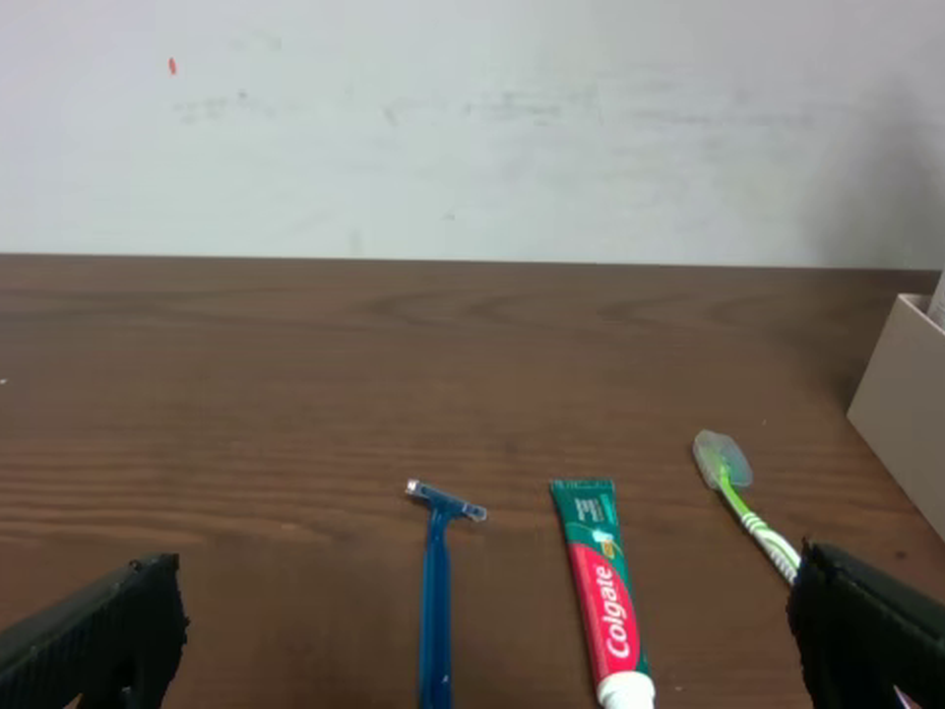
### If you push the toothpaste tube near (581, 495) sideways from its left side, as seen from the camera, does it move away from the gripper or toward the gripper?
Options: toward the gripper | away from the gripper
away from the gripper

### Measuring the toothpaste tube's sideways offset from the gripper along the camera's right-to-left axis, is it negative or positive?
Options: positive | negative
negative

